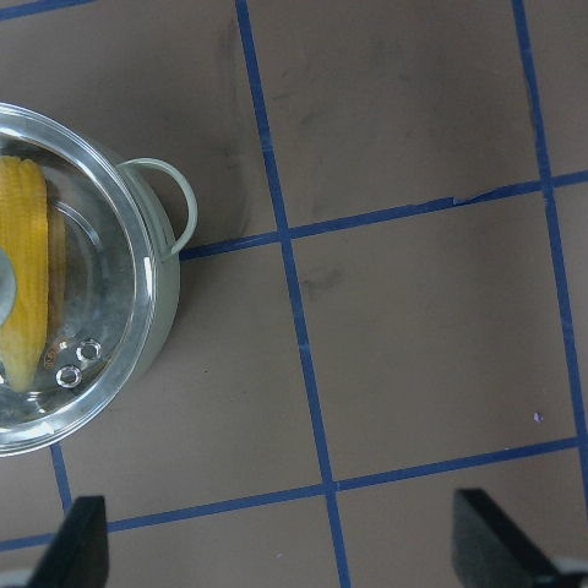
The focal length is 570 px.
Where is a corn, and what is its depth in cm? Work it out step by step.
Position in the image: (11, 196)
Edges: (8, 156), (25, 390)
Span in pixels = sqrt((25 - 8)**2 + (390 - 156)**2) = 235 px
True span ~ 17.2 cm
Depth = focal length * true span / span in pixels = 570 * 17.2 / 235 = 41.7 cm
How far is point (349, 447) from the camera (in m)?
0.522
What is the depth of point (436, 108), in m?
0.496
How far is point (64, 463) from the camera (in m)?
0.527
